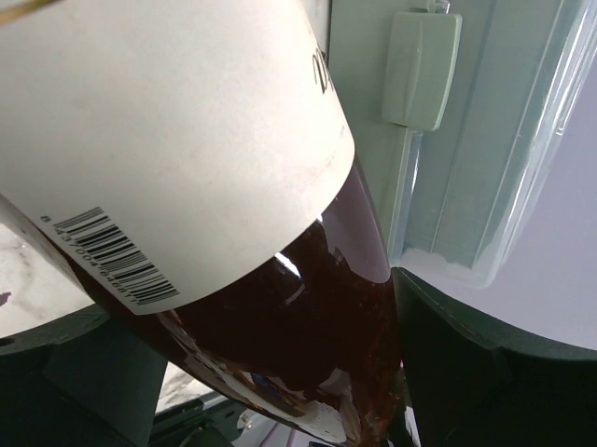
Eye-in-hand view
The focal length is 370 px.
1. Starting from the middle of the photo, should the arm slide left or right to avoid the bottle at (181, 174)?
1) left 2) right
2)
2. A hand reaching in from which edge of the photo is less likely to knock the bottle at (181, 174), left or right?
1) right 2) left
1)
